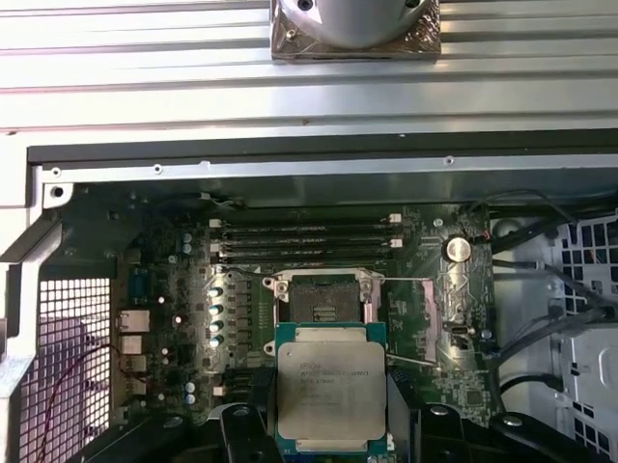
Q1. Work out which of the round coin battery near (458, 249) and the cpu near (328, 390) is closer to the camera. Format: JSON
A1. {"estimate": "cpu"}

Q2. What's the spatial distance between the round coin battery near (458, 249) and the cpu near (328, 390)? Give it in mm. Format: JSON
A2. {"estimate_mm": 210}

